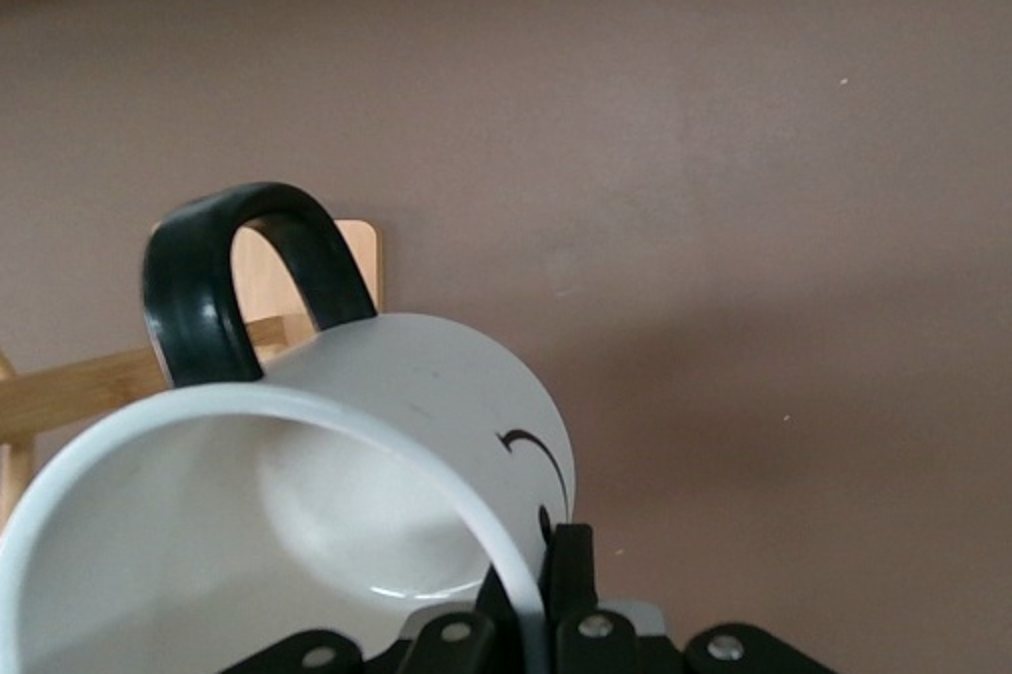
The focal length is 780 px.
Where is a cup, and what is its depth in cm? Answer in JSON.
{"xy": [343, 489], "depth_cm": 19.7}
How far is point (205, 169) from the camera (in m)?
0.532
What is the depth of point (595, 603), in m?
0.129
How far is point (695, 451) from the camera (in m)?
0.517
